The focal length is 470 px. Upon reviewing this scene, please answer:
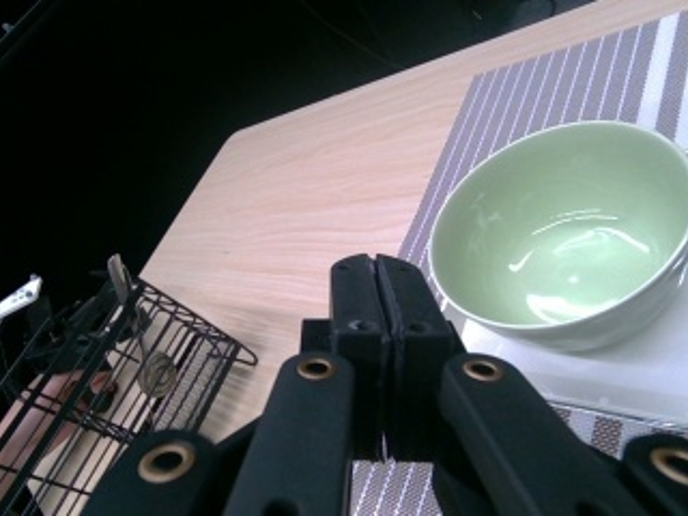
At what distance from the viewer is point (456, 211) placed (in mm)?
276

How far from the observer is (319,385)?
0.217 feet

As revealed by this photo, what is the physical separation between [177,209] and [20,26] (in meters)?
0.584

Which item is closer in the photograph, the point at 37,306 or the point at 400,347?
the point at 400,347

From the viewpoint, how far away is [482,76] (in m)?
0.454

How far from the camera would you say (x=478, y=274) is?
27.5cm

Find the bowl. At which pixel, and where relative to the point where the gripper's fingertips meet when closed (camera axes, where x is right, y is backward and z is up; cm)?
(562, 226), offset (12.3, -16.5, 2.5)

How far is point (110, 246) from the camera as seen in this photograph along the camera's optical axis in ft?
4.137

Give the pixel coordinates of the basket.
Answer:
(136, 355)

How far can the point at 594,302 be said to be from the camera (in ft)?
0.830

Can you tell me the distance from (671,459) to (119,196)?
55.09 inches

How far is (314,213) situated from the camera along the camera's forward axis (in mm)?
501

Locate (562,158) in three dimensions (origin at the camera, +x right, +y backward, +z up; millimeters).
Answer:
(119, -260, 55)

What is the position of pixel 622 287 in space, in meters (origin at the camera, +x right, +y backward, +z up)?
(0.144, -0.247, -0.015)

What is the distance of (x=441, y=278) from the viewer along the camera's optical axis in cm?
25.0

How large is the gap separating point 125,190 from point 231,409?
1.073 meters

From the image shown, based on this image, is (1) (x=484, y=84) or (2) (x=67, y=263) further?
(2) (x=67, y=263)

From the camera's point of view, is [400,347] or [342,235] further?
[342,235]

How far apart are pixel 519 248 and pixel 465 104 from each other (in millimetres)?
212
